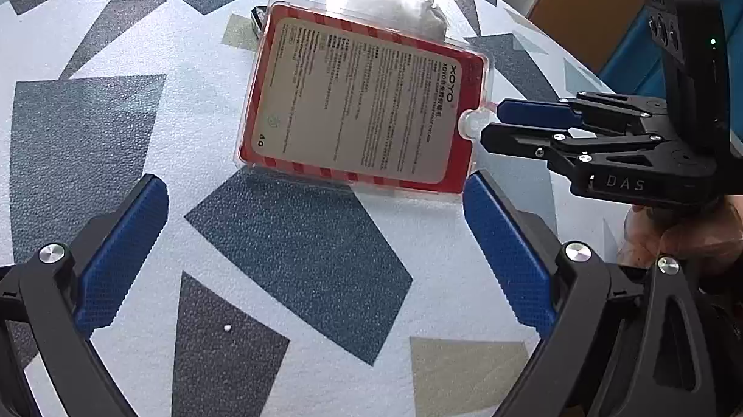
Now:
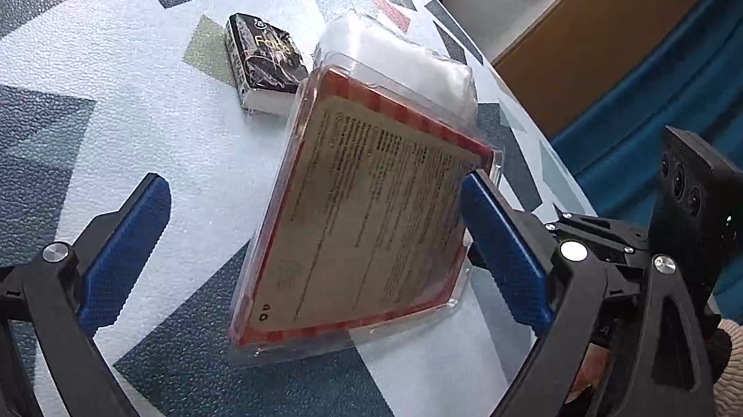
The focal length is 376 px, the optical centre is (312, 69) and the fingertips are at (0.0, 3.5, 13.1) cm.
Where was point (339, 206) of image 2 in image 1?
[304, 81]
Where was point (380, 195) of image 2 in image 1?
[338, 76]
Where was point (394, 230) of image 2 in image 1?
[359, 104]
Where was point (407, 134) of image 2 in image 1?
[355, 37]
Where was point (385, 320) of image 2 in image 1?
[375, 182]
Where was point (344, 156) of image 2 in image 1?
[301, 51]
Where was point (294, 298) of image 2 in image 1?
[281, 136]
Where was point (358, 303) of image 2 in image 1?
[338, 155]
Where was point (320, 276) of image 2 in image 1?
[297, 125]
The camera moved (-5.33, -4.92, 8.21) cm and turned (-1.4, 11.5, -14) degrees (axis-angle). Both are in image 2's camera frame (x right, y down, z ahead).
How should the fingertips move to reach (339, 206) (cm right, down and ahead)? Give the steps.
Match in image 1: (304, 81)
Lens distortion: small
Corrected for the turn = (304, 81) rotated by (1.4, -11.5, 14) degrees = (226, 60)
Disparity in y = 60 - 206 = -146 px
Pixels from centre = 60 - 69 = -9 px
Depth = (focal length × move down - pixels from centre × move ahead) / disparity = (376 × (-4.92) - (-9) × 8.21) / (-146) = (-1849.92 - (-73.89)) / (-146) = -1776.03 / (-146) = 12.2 cm
Right of the camera ≈ 0.9 cm
Down from the camera ≈ 4.7 cm
Offset = (right, down, depth) - fingertips = (0.9, 4.7, 12.2) - (0.0, 3.5, 13.1) = (0.9, 1.2, -0.9) cm
If I closed now, would that point be between the fingertips? yes
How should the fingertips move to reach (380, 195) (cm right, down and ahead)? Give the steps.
Match in image 1: (338, 76)
Lens distortion: small
Corrected for the turn = (338, 76) rotated by (1.4, -11.5, 14) degrees = (262, 64)
Disparity in y = 64 - 195 = -131 px
Pixels from centre = 64 - 69 = -5 px
Depth = (focal length × move down - pixels from centre × move ahead) / disparity = (376 × (-4.92) - (-5) × 8.21) / (-131) = (-1849.92 - (-41.05)) / (-131) = -1808.87 / (-131) = 13.8 cm
Right of the camera ≈ 2.6 cm
Down from the camera ≈ 4.9 cm
Offset = (right, down, depth) - fingertips = (2.6, 4.9, 13.8) - (0.0, 3.5, 13.1) = (2.6, 1.4, 0.7) cm
If I closed now, would that point be between the fingertips? maybe
